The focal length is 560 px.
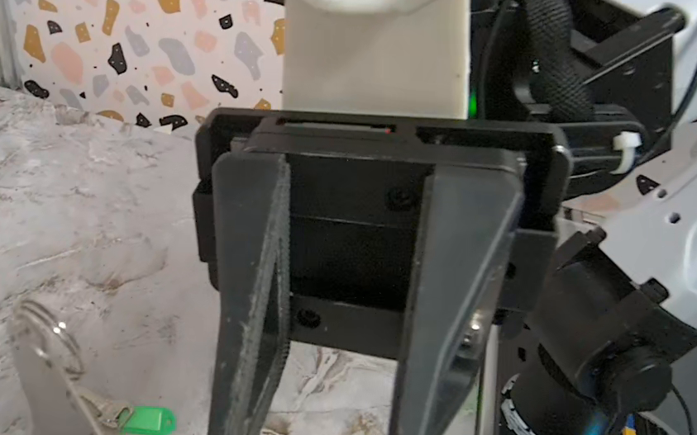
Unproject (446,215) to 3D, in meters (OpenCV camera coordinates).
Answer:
(0.021, 0.000, 0.146)

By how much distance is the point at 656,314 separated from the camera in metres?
0.384

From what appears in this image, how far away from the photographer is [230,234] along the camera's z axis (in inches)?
5.58

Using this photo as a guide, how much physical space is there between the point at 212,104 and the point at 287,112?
629 mm

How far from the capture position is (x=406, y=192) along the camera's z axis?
0.160 m

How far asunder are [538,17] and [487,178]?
10.4 centimetres

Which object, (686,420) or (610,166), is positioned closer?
(610,166)

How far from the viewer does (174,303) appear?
19.60 inches

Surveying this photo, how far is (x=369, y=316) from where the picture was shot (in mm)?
180

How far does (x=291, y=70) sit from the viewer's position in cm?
16.3

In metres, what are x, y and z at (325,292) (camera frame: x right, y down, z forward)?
(-0.009, 0.023, 0.182)

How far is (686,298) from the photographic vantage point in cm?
38.5

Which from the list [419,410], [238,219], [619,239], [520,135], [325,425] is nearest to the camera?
[419,410]

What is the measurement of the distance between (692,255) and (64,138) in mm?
634

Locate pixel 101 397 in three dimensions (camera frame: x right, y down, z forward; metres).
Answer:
(-0.193, 0.134, 0.401)

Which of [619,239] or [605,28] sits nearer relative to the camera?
[605,28]

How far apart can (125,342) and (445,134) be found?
1.224 feet

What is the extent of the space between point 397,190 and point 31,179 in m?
0.572

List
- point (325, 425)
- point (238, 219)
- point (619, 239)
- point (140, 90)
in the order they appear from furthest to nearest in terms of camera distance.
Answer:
point (140, 90) → point (325, 425) → point (619, 239) → point (238, 219)

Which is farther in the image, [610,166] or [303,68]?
[610,166]

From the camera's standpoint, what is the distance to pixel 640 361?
0.394 meters

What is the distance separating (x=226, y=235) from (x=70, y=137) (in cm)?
63.2

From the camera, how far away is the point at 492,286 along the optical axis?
14.5cm
